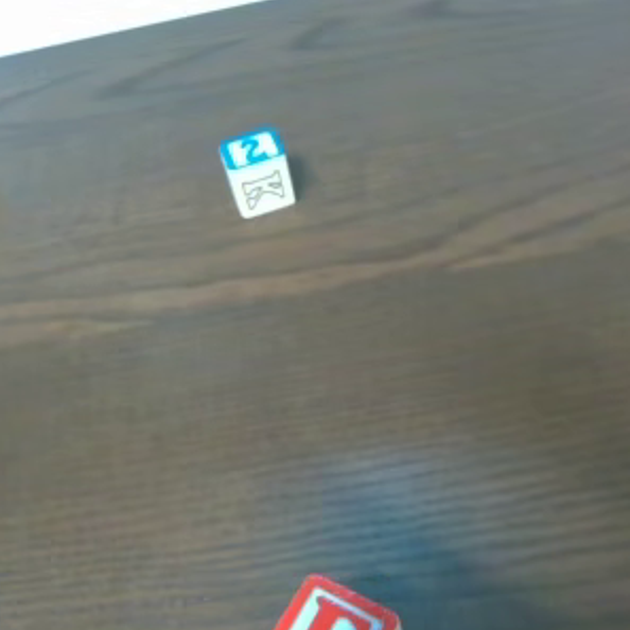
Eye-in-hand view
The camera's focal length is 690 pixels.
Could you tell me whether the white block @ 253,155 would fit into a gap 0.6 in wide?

Nope

